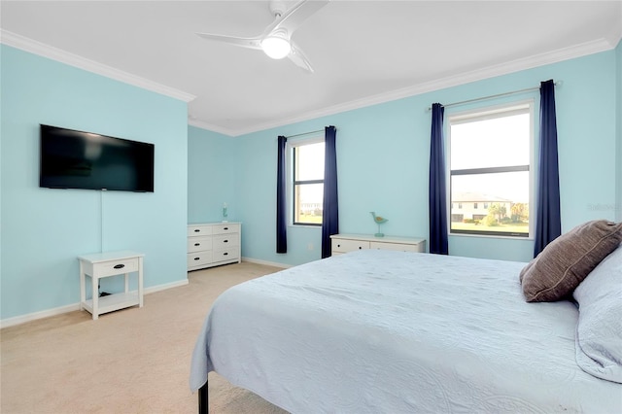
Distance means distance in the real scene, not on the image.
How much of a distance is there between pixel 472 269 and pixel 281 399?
57.0 inches

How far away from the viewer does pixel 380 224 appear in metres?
3.94

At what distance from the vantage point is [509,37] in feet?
8.34

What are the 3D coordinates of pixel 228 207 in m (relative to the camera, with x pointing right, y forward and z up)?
(-1.69, 5.70, -0.01)

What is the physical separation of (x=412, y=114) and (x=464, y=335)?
131 inches

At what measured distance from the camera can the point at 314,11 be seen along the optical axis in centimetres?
172

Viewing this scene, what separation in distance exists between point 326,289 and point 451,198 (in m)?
2.78

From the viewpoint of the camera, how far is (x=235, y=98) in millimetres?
3994

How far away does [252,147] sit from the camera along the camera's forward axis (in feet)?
18.0

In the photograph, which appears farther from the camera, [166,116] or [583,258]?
[166,116]

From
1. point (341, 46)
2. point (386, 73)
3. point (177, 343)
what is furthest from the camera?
point (386, 73)

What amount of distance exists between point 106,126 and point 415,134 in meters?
3.76

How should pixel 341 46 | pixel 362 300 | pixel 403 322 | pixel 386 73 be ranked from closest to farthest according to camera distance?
1. pixel 403 322
2. pixel 362 300
3. pixel 341 46
4. pixel 386 73

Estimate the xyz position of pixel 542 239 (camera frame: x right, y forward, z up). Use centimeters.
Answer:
(232, 278, -33)

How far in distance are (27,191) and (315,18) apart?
10.2 feet

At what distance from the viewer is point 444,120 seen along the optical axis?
3471 mm

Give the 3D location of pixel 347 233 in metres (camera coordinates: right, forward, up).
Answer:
(0.56, 4.27, -0.41)

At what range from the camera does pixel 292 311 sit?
1205mm

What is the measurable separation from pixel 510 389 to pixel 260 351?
92 centimetres

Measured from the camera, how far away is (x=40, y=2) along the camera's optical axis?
7.00ft

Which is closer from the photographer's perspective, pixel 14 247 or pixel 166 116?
pixel 14 247

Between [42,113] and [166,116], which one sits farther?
[166,116]

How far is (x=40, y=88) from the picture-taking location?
273 centimetres
